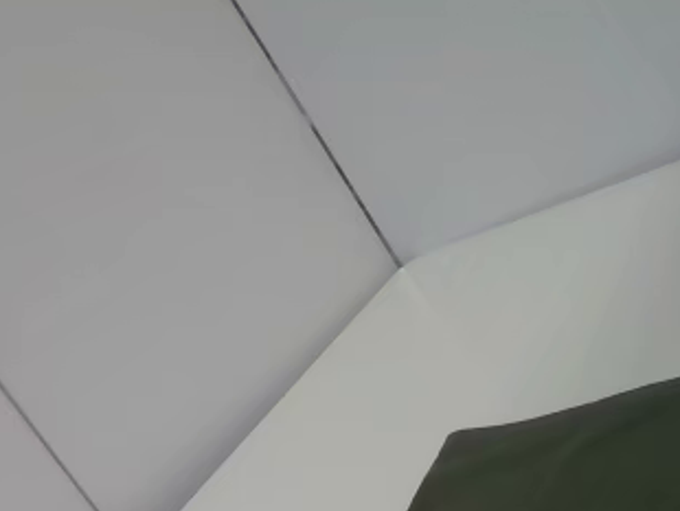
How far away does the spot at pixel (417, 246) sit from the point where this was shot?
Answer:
1226 millimeters
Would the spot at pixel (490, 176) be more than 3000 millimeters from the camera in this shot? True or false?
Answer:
False
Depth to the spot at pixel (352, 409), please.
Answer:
987 millimeters
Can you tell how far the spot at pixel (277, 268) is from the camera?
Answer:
1151 millimeters
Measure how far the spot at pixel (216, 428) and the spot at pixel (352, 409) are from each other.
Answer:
145 millimeters
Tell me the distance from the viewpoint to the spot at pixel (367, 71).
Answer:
1134 millimeters
